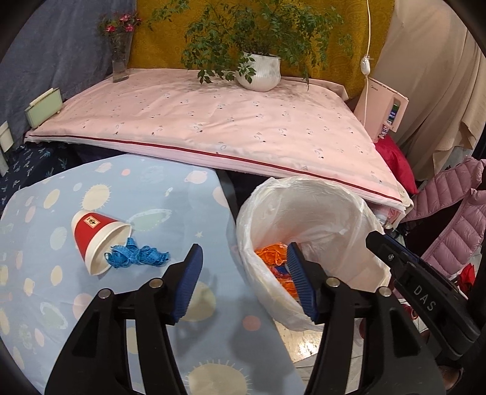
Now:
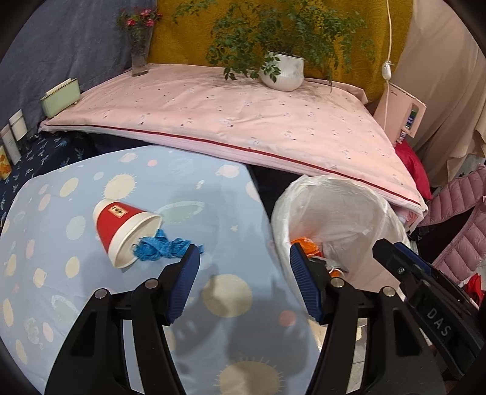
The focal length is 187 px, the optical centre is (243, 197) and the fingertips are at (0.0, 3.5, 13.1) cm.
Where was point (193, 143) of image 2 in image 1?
[163, 151]
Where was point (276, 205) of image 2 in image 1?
[241, 210]
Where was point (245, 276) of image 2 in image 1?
[209, 282]
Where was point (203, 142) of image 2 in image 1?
[171, 149]
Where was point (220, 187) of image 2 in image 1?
[187, 194]
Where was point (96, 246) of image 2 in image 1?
[75, 255]
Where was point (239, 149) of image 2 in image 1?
[206, 154]
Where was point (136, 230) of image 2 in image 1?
[108, 239]
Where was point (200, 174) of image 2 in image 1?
[169, 181]
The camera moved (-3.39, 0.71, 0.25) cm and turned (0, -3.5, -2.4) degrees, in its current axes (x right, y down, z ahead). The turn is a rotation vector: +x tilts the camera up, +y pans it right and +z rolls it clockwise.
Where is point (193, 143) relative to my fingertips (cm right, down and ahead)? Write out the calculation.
In image 1: (163, 151)
Lens distortion: too large to triangulate
Estimated depth ≈ 33.0 cm
Right of the camera ≈ -9.3 cm
Down from the camera ≈ -9.9 cm
Offset = (right, down, depth) − fingertips = (-9.3, -9.9, 33.0) − (0.0, 3.5, 13.1) = (-9.3, -13.4, 19.9) cm
Is that point where the fingertips would close? no
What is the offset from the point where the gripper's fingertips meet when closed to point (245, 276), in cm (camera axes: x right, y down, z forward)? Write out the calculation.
In image 1: (209, 282)
Lens distortion: too large to triangulate
Estimated depth ≈ 20.0 cm
Right of the camera ≈ 0.2 cm
Down from the camera ≈ 9.1 cm
Offset = (right, down, depth) − fingertips = (0.2, 9.1, 20.0) − (0.0, 3.5, 13.1) = (0.2, 5.6, 6.9) cm
Is that point where the fingertips would close? no
